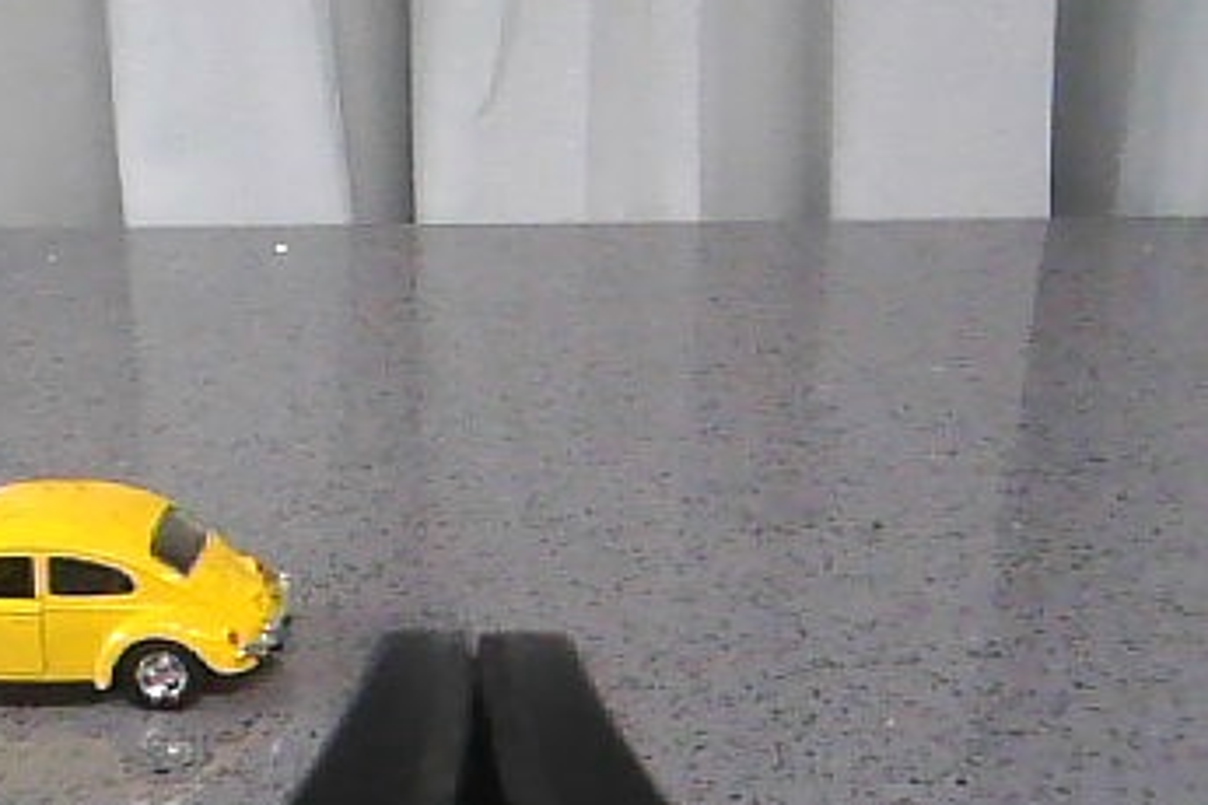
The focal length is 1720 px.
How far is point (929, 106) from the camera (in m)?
0.744
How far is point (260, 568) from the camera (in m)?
0.415
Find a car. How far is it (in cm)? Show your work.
Location: (75, 582)
Edges: (31, 481), (31, 680)
Span in pixels = 680 - 481 = 199 px
True span ≈ 4.6 cm
Depth = focal length × true span / span in pixels = 1720 × 4.6 / 199 = 39.8 cm
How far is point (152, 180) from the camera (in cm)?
77.7
